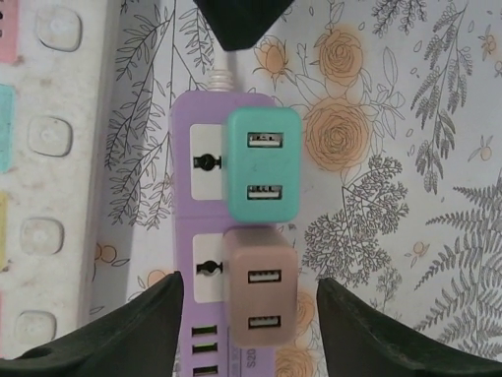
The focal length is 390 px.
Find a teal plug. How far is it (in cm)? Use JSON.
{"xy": [264, 137], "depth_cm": 13.2}
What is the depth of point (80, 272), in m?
0.17
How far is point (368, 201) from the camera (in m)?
0.23
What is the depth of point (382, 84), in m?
0.22
